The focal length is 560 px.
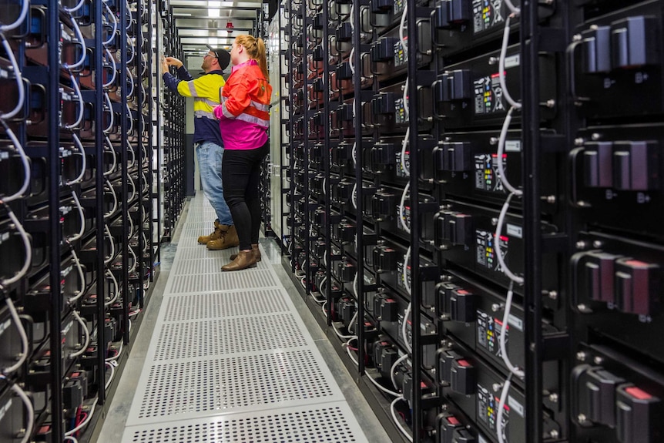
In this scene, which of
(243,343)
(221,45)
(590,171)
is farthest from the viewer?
(221,45)

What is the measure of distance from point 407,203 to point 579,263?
115 centimetres

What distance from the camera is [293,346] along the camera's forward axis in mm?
3361

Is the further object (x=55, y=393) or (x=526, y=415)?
(x=55, y=393)

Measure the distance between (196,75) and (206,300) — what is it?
36.4ft

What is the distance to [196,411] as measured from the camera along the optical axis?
2523mm

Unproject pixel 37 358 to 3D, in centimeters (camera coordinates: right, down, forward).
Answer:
(-102, 47, 192)

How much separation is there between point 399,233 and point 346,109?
93 cm

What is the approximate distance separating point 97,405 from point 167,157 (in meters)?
5.23

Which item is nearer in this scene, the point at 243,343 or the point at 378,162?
the point at 378,162

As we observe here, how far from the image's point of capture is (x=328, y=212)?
3492mm

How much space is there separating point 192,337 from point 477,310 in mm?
2242

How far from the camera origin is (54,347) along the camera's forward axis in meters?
1.79

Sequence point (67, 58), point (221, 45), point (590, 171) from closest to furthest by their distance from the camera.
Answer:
point (590, 171) < point (67, 58) < point (221, 45)

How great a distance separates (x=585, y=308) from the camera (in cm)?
124

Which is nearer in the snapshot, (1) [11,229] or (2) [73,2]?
(1) [11,229]

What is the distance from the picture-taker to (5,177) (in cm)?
153

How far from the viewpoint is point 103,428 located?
2.37 m

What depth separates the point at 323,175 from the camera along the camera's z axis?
12.6 feet

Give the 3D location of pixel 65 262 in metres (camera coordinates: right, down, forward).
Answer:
(-1.15, 0.18, 2.40)

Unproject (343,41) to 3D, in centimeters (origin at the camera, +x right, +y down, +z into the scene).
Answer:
(6, -101, 315)

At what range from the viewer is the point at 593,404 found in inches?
46.9

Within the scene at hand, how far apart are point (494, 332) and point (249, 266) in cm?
397
